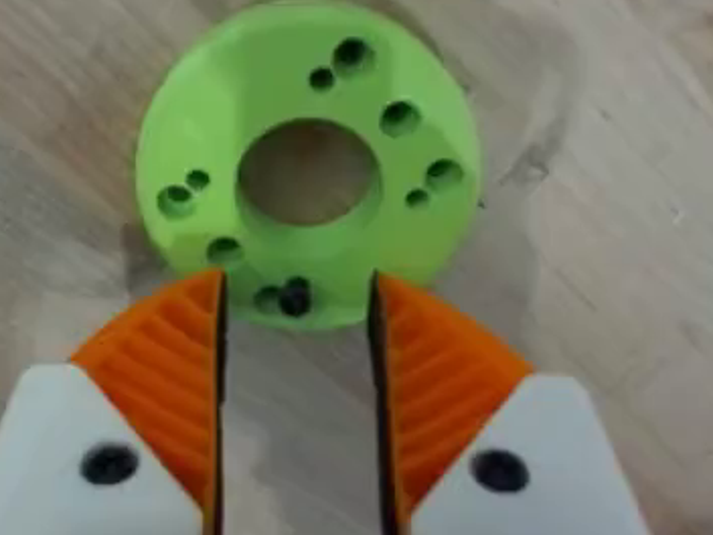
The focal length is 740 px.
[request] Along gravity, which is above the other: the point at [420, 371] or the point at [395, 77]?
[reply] point at [420, 371]
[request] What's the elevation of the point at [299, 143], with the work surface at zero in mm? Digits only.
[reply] 0
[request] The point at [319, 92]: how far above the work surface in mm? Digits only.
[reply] 18
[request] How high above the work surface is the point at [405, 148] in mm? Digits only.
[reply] 19
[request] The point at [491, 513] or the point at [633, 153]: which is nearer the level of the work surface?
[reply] point at [633, 153]
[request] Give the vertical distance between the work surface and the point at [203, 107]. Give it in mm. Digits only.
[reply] 19
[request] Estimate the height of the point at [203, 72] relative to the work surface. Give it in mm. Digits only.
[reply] 19
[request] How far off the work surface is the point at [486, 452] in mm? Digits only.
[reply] 121
